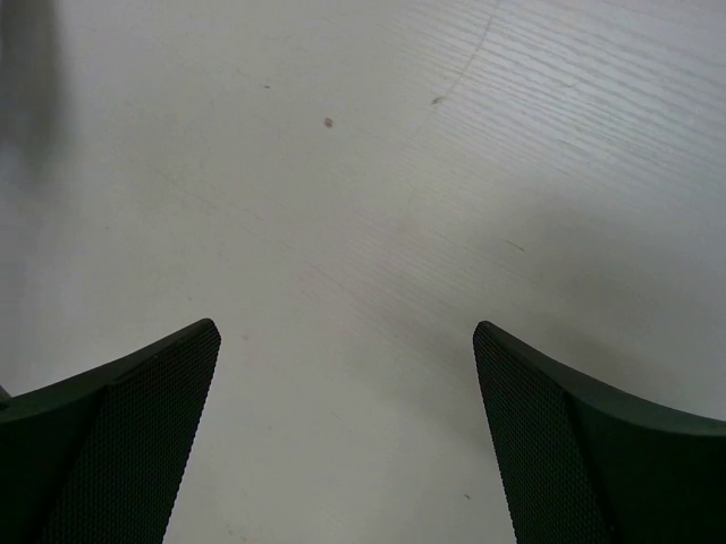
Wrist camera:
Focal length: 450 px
point 237,431 camera range: 15.4 inches.
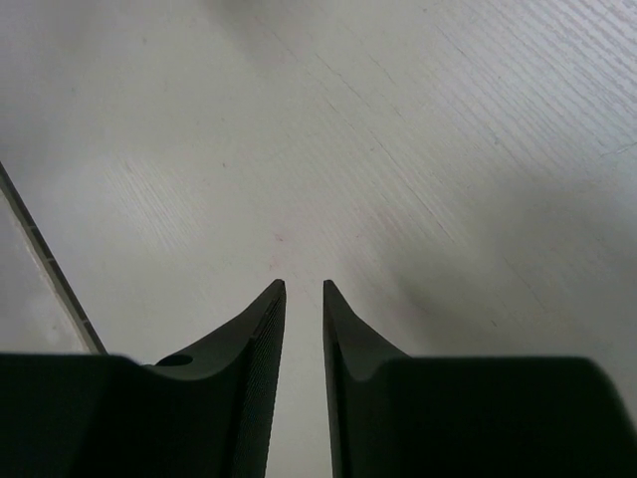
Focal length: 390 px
point 236,184 camera range: 10.2 inches.
